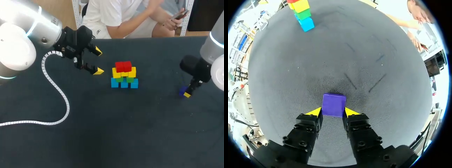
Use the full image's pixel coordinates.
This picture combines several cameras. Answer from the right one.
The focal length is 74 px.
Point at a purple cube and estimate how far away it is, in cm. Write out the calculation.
Location: (333, 104)
Endpoints: (322, 103), (345, 106)
Apparent size = √((345 − 322)² + (106 − 103)²) = 23 px
Real size ≈ 2.9 cm
Depth = focal length × real size ÷ apparent size = 74 × 2.9 ÷ 23 = 9.3 cm
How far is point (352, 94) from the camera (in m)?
0.12
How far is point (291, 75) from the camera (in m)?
0.13
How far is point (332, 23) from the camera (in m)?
0.15
